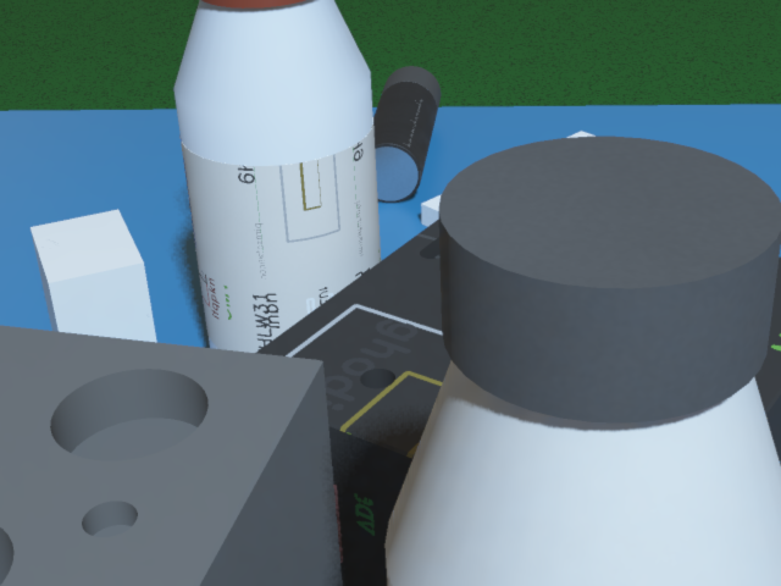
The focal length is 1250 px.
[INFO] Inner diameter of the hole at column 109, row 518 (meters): 0.007
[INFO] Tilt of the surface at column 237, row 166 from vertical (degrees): 2
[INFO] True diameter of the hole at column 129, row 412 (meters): 0.023
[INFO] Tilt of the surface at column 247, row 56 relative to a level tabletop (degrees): 67
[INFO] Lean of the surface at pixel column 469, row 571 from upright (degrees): 19
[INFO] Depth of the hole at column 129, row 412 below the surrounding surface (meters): 0.009
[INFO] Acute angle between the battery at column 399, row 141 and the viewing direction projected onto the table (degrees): 9
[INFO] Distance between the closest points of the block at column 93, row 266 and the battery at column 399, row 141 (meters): 0.088
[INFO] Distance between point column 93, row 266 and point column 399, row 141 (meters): 0.123
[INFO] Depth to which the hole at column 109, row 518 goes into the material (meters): 0.004
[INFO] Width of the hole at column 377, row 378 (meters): 0.007
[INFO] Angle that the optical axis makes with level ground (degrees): 30
